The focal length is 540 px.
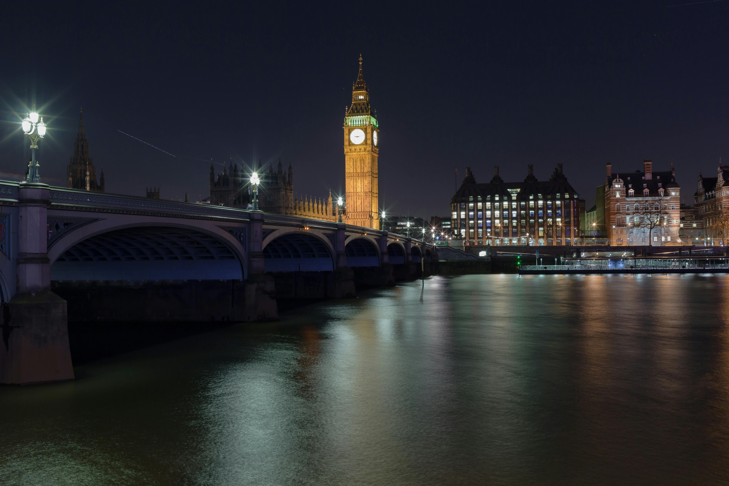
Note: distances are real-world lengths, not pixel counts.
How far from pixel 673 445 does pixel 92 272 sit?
35024 mm

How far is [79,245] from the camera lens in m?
31.9

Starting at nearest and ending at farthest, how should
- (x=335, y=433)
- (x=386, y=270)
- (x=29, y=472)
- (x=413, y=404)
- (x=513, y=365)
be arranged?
(x=29, y=472) → (x=335, y=433) → (x=413, y=404) → (x=513, y=365) → (x=386, y=270)

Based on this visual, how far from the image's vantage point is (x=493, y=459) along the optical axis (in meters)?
11.7

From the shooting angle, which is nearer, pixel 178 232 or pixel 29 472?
pixel 29 472

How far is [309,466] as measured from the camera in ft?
38.1

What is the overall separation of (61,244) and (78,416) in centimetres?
773

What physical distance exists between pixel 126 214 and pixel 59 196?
13.6ft

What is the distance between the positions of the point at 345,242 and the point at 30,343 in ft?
128

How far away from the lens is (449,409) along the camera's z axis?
15539 mm

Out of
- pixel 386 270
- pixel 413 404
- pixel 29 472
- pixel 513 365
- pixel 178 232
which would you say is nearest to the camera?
pixel 29 472

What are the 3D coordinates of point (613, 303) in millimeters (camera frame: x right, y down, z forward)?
(22586, 5444, 49219)

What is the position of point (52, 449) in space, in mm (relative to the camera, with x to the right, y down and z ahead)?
(-7419, 4912, 12930)

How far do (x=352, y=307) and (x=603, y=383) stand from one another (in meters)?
29.4

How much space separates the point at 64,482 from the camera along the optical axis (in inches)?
434

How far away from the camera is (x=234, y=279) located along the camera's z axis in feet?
116

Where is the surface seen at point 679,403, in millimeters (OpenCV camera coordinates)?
(9318, 4761, 16062)

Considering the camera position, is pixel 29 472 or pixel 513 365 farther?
pixel 513 365

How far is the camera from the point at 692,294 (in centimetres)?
5694

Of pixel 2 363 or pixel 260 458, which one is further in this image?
pixel 2 363

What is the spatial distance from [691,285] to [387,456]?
71.0 metres

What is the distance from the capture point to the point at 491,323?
36156mm

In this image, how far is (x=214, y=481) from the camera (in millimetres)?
10836
